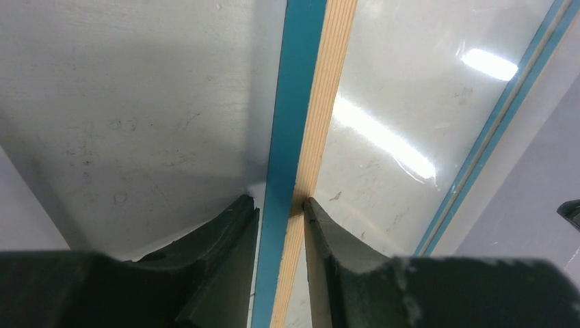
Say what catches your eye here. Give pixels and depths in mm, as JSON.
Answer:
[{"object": "rail", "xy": [301, 102], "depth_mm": 124}]

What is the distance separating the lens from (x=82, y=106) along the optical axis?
0.276 feet

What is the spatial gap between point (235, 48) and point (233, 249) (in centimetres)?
6.9

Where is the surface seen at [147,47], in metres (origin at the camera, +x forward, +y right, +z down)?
(0.087, -0.042, -0.036)

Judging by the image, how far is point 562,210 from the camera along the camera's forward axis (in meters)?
0.269

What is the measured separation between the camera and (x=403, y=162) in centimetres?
25.3

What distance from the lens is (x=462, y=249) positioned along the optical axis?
82.6cm

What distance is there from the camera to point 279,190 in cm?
14.9

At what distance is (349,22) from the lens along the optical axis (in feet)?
0.387

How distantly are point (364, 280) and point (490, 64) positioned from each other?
30.0cm

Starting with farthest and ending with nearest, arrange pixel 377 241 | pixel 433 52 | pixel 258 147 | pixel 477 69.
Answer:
pixel 377 241, pixel 477 69, pixel 433 52, pixel 258 147

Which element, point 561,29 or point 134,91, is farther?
point 561,29

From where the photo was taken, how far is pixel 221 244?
0.280 ft

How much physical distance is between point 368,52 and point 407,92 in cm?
6.1

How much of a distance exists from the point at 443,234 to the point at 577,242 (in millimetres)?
354

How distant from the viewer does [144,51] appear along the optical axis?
0.087m

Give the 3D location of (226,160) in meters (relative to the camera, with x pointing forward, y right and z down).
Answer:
(0.129, -0.027, -0.003)
